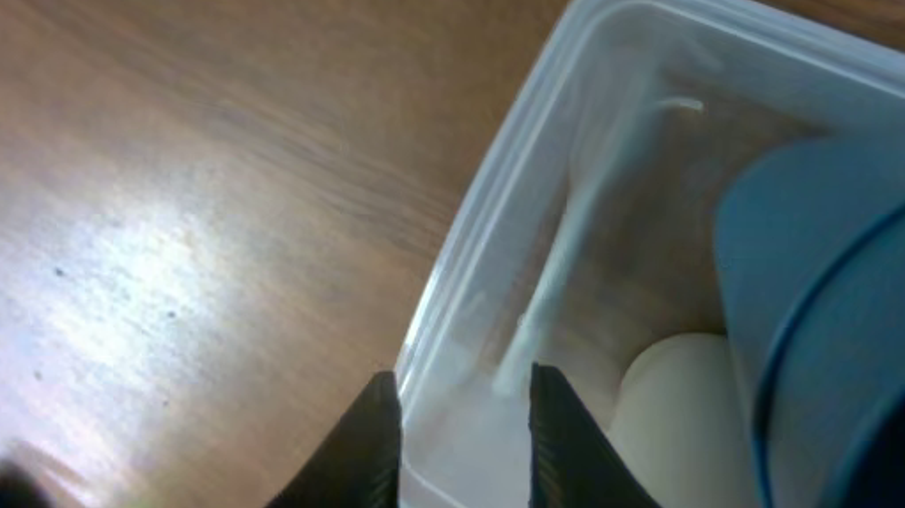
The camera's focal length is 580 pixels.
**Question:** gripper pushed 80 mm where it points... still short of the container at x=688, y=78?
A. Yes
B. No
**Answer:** A

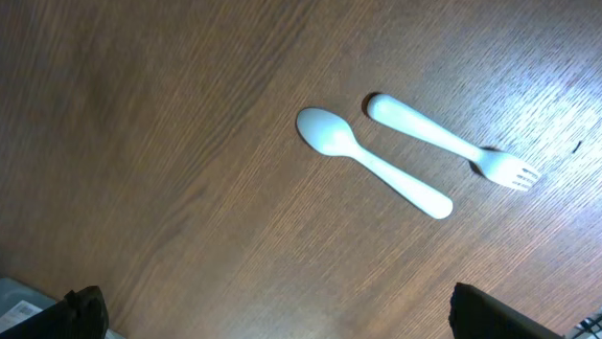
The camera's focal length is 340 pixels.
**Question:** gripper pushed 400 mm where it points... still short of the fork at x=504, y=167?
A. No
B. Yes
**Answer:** A

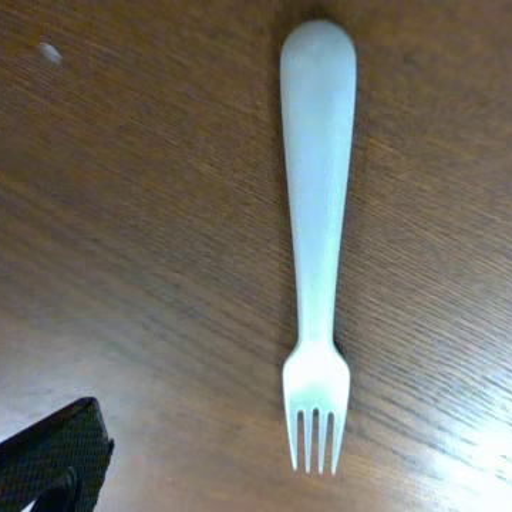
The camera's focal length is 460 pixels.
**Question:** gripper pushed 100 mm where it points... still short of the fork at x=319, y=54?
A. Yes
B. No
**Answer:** B

